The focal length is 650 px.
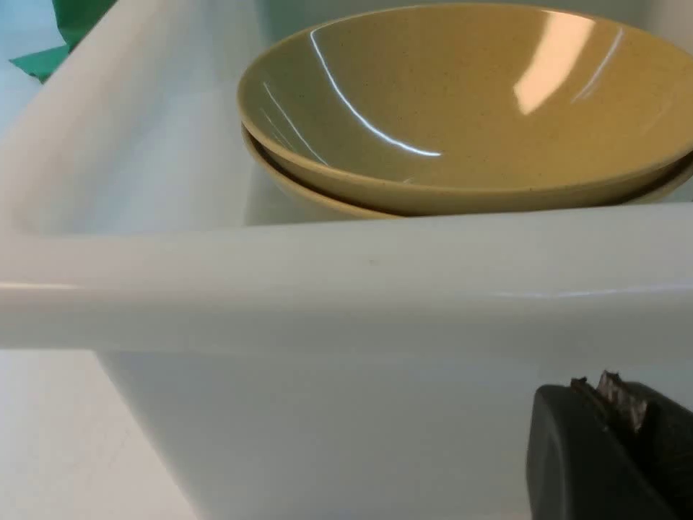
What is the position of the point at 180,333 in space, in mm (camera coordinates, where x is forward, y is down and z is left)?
(133, 15, 34)

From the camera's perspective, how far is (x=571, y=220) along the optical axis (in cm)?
14.1

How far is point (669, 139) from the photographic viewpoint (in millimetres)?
291

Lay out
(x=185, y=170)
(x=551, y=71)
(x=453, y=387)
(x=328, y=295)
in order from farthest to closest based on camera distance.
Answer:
1. (x=551, y=71)
2. (x=185, y=170)
3. (x=453, y=387)
4. (x=328, y=295)

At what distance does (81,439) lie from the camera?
28.6 cm

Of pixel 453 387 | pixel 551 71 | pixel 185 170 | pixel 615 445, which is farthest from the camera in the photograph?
pixel 551 71

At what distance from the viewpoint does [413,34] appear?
40.7cm

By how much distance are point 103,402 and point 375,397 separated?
17.8 centimetres

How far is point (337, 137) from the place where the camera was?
1.222 ft

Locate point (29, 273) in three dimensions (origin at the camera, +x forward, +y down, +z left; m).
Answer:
(0.137, 0.003, 0.066)

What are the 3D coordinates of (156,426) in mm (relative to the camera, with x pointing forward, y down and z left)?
(193, 49, 56)

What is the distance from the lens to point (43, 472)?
0.273m

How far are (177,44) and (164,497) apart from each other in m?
0.203

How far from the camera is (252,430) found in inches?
7.50

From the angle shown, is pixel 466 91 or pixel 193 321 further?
pixel 466 91

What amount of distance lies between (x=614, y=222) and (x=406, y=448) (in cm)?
9.0

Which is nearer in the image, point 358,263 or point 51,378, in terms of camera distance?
point 358,263

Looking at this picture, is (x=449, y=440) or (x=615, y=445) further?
(x=449, y=440)

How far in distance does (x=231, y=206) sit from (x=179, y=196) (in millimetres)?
99

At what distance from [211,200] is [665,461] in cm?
28.1

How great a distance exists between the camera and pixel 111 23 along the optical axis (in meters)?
0.275

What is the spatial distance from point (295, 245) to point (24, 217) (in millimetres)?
73

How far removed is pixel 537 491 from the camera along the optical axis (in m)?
0.112
